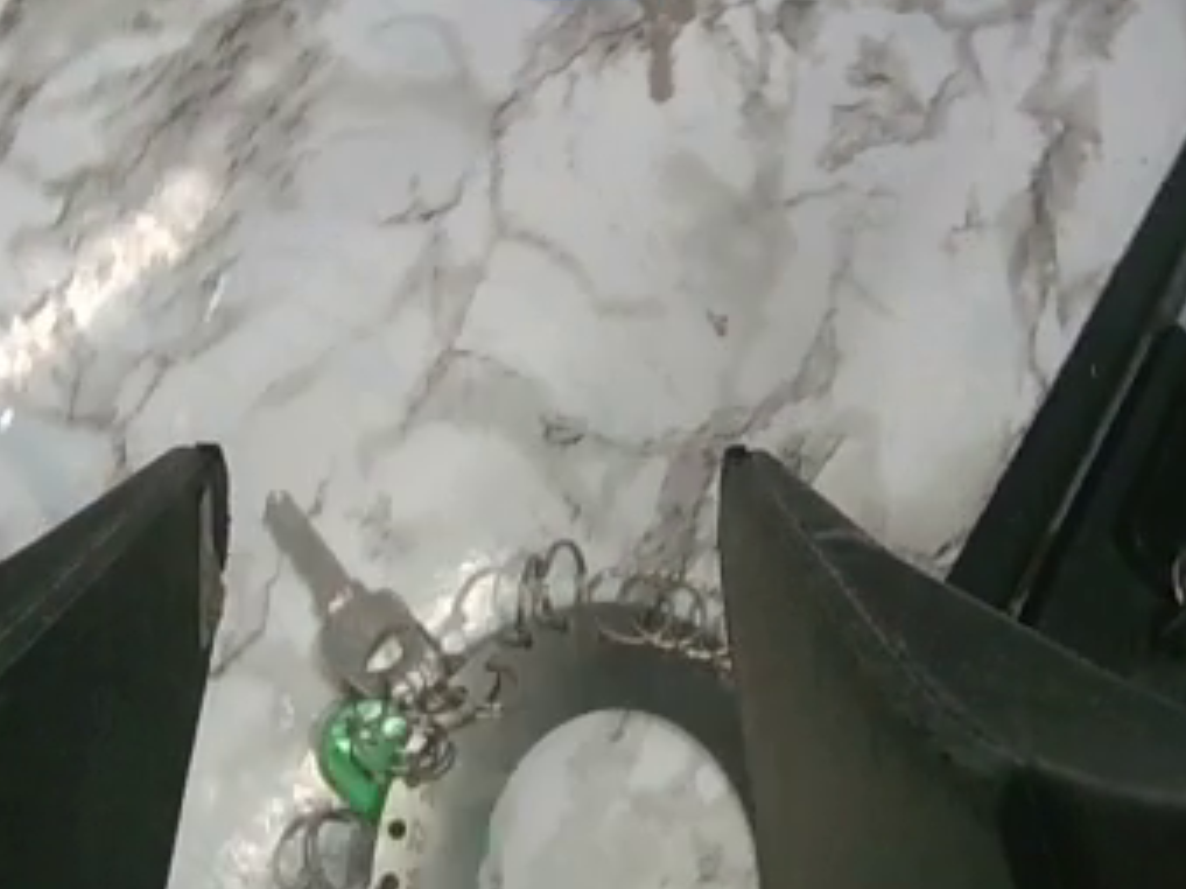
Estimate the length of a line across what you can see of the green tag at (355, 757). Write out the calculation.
Physical size ≈ 2.2 cm
Edge pixels: (340, 796), (378, 702)
Size in pixels = √((378 - 340)² + (796 - 702)²) = 101 px
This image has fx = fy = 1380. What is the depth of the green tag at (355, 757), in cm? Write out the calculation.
Depth = focal length · physical size / size in pixels = 1380 · 2.2 / 101 = 30.1 cm
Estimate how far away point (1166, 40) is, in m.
0.596
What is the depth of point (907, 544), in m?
0.422
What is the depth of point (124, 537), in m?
0.116
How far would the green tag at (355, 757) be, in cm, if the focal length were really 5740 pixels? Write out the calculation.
Depth = focal length · physical size / size in pixels = 5740 · 2.2 / 101 = 125.0 cm
